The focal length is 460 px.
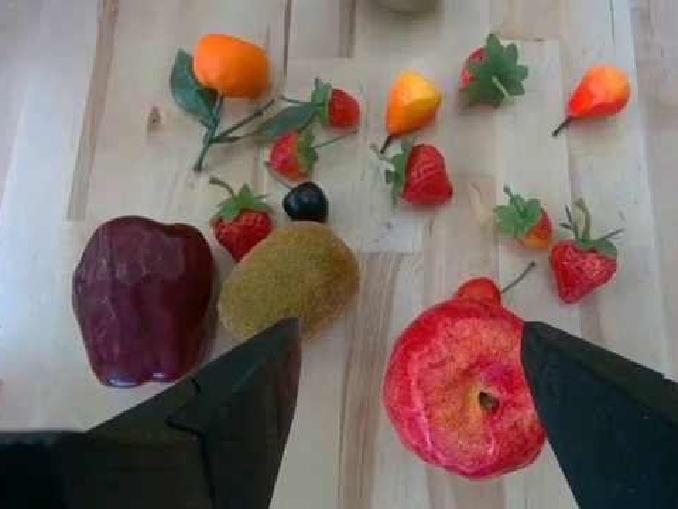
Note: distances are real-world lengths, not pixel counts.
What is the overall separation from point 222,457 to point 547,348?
6.5cm

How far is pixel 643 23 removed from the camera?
27.7 centimetres

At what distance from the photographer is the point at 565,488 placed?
8.87 inches

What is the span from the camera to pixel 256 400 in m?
0.078

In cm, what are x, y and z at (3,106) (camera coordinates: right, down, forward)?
(-22.0, -9.7, 31.5)

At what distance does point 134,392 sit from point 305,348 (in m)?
0.099

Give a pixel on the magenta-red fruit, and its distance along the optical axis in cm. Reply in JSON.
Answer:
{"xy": [464, 382], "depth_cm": 18.1}

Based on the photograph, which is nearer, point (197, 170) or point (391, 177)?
point (391, 177)

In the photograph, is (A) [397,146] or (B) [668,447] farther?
(A) [397,146]

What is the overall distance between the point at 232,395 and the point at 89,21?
13.62 inches

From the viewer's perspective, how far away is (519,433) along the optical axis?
0.175 m

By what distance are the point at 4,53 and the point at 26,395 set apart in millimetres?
228

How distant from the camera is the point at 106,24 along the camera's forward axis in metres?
0.321

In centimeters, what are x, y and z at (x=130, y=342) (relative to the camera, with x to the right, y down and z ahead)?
(-9.4, 4.0, 21.4)

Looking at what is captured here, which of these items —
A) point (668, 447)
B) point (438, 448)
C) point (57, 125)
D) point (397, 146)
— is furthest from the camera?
point (57, 125)

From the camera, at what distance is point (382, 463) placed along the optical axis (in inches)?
9.41

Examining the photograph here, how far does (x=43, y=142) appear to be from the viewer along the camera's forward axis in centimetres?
30.6

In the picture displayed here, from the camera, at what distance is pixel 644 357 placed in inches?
9.20
